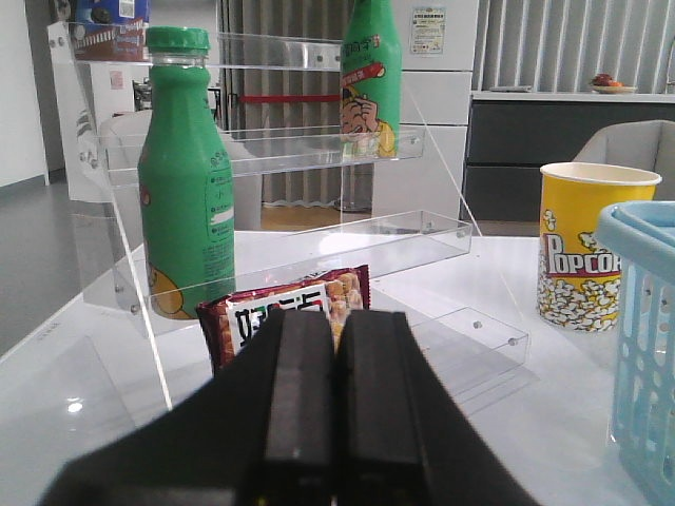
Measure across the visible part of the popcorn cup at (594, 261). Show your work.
Actual size ≈ 19.7 cm
Edges: (590, 331), (601, 164)
Size in the image = √((601 - 590)² + (331 - 164)²) = 167 px
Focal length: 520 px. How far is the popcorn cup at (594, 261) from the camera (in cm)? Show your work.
Distance from the camera = focal length × actual size / size in the image = 520 × 19.7 / 167 = 61.3 cm
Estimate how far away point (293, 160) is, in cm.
48.1
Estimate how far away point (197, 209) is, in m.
0.362
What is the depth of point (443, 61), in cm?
343.1
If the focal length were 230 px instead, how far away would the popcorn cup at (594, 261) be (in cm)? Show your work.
Distance from the camera = focal length × actual size / size in the image = 230 × 19.7 / 167 = 27.1 cm
